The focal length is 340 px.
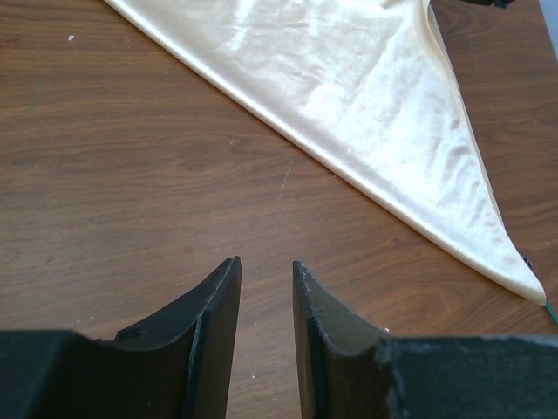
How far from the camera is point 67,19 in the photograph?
31.7 centimetres

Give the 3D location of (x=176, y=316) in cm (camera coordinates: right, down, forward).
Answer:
(-2.7, 2.6, 8.5)

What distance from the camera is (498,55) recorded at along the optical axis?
0.516m

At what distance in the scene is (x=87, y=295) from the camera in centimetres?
28.0

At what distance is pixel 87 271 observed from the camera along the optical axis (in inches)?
11.15

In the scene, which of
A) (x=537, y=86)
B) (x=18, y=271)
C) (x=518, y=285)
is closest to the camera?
(x=18, y=271)

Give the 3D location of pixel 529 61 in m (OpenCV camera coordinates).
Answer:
(0.393, -0.242, 0.539)

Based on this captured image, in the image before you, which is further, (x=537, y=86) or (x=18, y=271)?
(x=537, y=86)

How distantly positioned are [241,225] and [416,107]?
0.279m

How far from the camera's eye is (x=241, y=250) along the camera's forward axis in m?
0.329

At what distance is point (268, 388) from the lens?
31.4cm

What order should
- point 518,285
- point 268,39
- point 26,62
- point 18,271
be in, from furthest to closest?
point 518,285
point 268,39
point 26,62
point 18,271

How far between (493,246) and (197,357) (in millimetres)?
459

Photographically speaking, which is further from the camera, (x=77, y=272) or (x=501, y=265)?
(x=501, y=265)

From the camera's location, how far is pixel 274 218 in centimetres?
34.6

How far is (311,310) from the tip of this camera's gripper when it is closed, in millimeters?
60

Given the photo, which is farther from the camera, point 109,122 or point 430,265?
point 430,265

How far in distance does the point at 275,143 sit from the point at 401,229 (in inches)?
6.90

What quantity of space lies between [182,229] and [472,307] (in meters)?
0.351

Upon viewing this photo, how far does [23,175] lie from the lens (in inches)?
11.07

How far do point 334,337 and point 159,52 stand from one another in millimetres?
355

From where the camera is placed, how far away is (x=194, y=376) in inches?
2.80

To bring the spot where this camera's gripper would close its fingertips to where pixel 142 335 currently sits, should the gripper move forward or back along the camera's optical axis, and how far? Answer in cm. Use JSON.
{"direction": "back", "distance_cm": 7.8}

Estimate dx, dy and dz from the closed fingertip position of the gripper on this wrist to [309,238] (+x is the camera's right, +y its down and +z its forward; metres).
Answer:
(0.034, 0.003, 0.206)

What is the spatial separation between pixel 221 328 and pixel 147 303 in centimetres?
22.3

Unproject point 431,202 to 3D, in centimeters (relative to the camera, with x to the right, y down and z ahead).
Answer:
(18.0, -1.3, 41.7)

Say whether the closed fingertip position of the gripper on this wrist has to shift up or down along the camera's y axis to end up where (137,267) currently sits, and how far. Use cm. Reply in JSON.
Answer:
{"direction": "down", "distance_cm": 2.4}
